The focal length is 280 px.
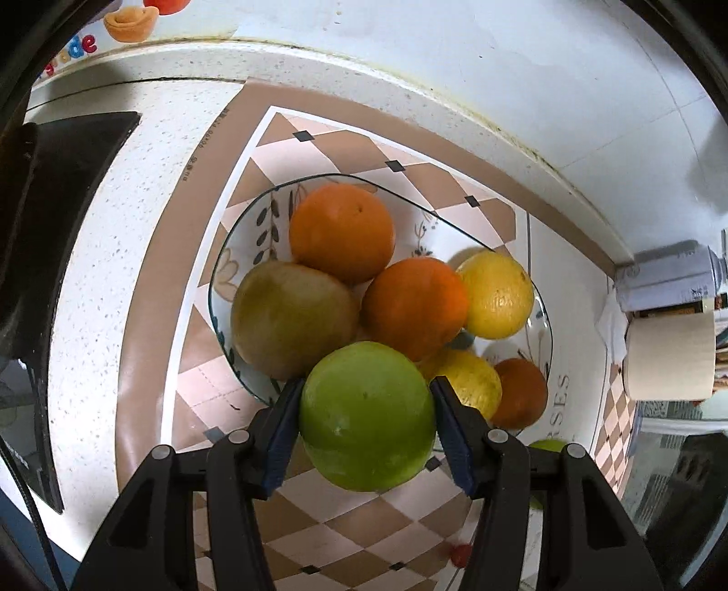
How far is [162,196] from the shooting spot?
159 millimetres

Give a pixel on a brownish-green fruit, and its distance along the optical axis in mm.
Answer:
(291, 318), 116 mm

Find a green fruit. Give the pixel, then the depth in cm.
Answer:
[367,416], 8.6 cm

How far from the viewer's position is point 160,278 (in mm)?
155

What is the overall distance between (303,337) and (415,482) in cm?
16.5

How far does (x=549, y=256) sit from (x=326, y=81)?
1.003ft

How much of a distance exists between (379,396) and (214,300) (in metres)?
0.11

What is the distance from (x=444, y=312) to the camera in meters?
0.15

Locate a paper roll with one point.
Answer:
(669, 358)

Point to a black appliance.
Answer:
(49, 191)

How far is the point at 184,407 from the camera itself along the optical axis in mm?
151

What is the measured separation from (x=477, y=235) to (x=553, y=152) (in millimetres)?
146

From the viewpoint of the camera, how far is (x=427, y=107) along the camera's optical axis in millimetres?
207

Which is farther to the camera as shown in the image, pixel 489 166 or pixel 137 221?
pixel 489 166

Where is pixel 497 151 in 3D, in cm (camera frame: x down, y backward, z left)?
(-16.6, -23.7, -13.9)

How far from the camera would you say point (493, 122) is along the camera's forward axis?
0.698ft

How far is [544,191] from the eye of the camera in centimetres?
26.9

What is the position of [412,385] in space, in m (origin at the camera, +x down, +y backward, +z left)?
(0.027, -0.096, -0.017)

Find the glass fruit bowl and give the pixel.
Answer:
(227,277)

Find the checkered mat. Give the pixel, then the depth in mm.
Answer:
(318,508), 169 mm

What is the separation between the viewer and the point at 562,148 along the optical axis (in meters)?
0.21

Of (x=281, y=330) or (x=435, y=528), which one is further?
(x=435, y=528)
